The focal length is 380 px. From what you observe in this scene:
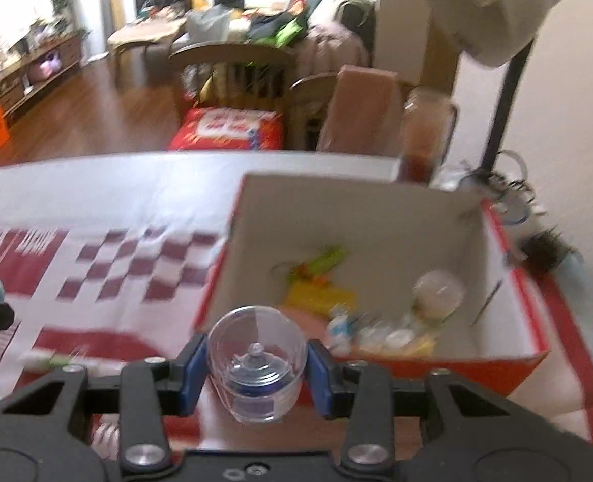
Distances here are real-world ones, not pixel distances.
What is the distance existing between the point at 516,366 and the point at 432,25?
77.93 inches

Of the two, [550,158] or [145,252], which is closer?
[145,252]

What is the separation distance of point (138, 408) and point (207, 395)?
0.276 metres

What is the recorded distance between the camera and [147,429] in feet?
0.197

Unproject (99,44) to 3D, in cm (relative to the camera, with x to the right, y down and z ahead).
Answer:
(-228.6, -241.4, 366.5)

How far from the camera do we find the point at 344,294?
1.225 feet

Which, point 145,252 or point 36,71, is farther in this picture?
point 36,71

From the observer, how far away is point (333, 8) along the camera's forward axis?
1.718 m

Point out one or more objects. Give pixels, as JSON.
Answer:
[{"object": "clear plastic capsule", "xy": [257, 363]}, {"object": "red box", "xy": [482, 374]}]

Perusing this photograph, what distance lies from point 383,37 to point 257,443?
1.977m

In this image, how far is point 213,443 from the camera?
11.04 inches

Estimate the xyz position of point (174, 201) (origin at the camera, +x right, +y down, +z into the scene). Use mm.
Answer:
(-177, -59, 531)

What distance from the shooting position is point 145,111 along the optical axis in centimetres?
251.6

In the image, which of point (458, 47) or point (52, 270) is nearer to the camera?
point (458, 47)

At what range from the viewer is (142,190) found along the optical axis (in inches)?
21.69

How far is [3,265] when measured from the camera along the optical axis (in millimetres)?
418

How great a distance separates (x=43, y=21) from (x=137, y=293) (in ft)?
13.483

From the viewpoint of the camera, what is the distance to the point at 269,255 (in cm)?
45.0
